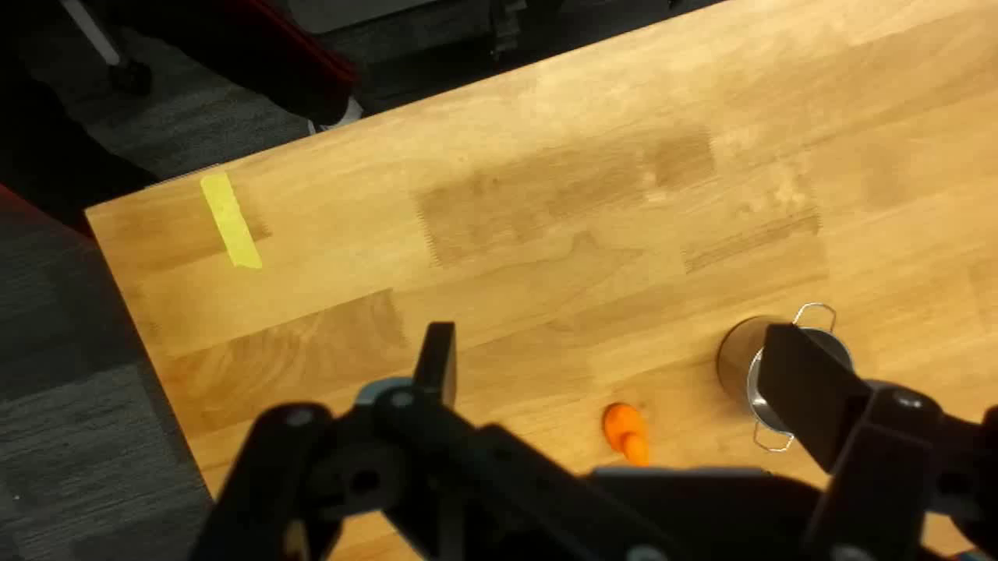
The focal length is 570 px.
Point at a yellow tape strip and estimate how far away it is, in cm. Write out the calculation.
Location: (231, 222)
Endpoints: (211, 173), (248, 268)
Span in pixels = sqrt((248 - 211)^2 + (268 - 173)^2) = 102 px
Physical span ≈ 8.9 cm
Distance = focal length * physical span / span in pixels = 570 * 8.9 / 102 = 49.7 cm
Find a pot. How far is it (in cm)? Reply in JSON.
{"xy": [737, 359], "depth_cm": 50.9}
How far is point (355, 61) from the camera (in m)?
1.248
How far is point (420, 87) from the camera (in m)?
1.264
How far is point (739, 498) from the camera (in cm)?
9.1
